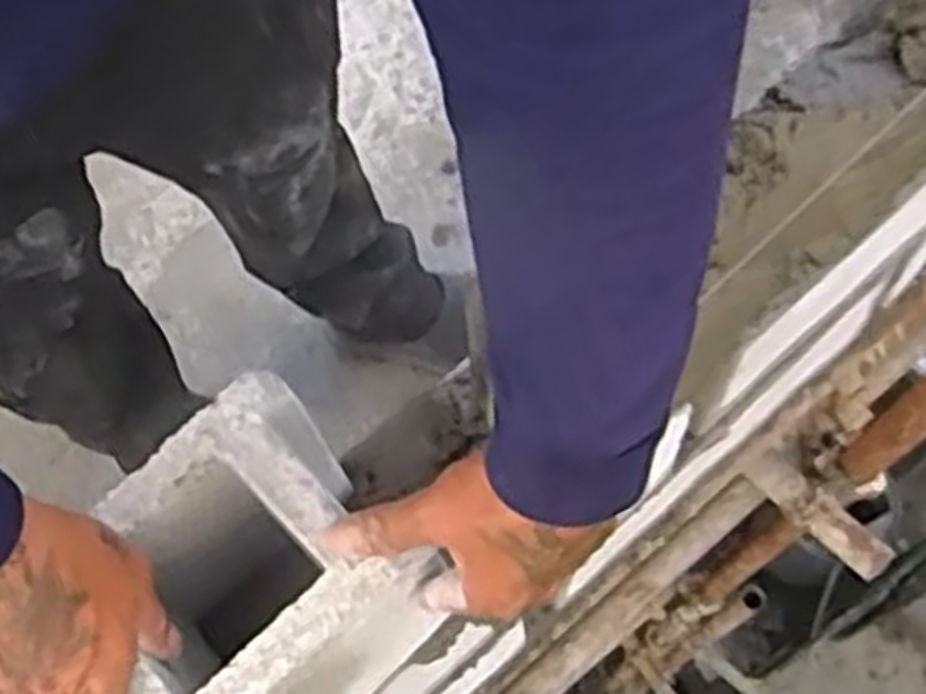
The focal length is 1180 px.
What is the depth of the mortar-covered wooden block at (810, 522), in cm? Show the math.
Edge pixels: (754, 455), (893, 559)
Actual span ≈ 22.2 cm
Apparent span = √((893 − 754)² + (559 − 455)²) = 174 px
Distance from the camera = focal length × actual span / apparent span = 1180 × 22.2 / 174 = 150.6 cm
